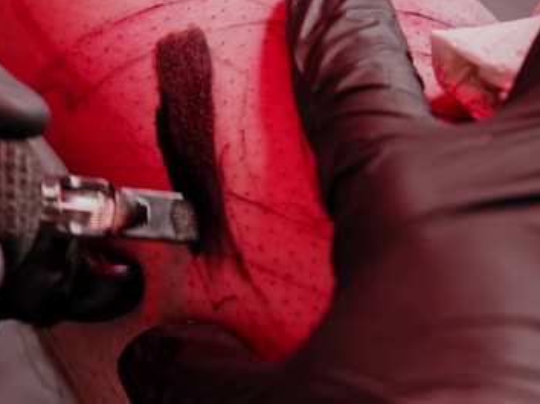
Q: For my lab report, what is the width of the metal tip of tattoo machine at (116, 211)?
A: 1.1 cm
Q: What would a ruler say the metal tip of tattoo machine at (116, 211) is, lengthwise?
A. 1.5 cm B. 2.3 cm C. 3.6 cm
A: C
